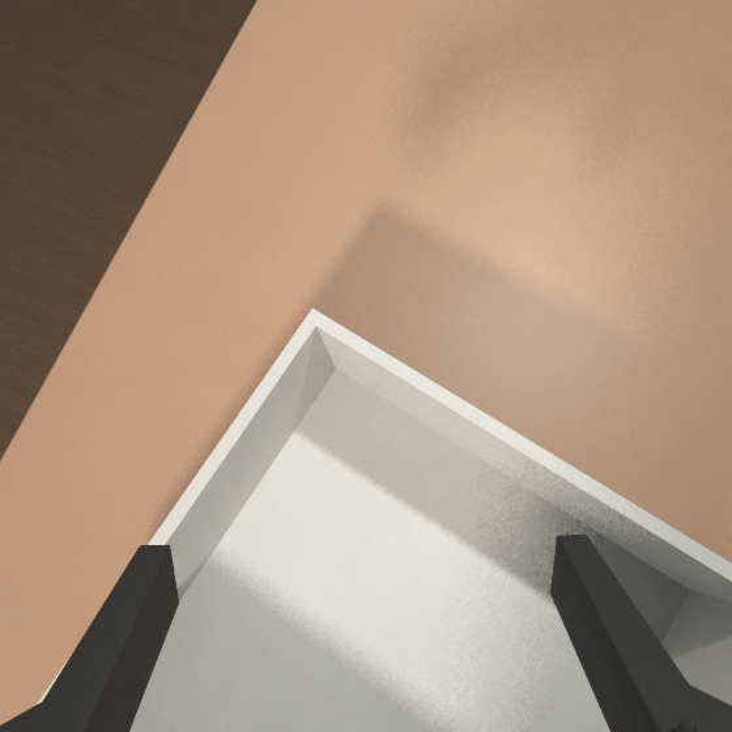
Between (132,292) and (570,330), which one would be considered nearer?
(570,330)

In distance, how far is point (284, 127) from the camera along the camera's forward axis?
1.142 feet

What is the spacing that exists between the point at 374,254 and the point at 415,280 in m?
0.027

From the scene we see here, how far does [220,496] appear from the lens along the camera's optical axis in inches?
9.81

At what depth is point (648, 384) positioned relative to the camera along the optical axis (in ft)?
0.978

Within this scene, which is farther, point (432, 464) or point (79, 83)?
point (79, 83)

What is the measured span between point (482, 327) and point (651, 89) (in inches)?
6.81

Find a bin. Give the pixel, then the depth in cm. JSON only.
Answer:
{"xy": [400, 565], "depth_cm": 28.2}

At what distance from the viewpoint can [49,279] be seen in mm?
1363

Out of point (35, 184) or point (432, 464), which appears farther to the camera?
point (35, 184)

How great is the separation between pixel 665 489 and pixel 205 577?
22.6cm

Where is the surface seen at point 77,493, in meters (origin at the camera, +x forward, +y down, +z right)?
(0.304, 0.065, -0.147)

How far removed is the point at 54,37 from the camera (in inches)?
60.23

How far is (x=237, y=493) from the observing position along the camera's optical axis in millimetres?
270

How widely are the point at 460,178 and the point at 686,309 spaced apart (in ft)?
0.453

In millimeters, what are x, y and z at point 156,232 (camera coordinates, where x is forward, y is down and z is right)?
(337, -76, -119)

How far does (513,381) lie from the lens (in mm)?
303

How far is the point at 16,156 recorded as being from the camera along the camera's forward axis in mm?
1449
